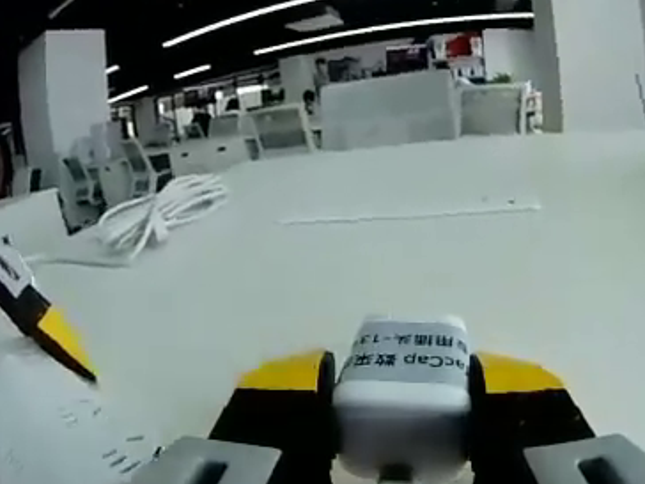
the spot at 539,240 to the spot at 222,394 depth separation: 9 centimeters
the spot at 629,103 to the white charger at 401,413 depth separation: 172 centimeters
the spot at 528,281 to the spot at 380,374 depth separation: 13 centimeters
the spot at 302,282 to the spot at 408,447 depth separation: 20 centimeters
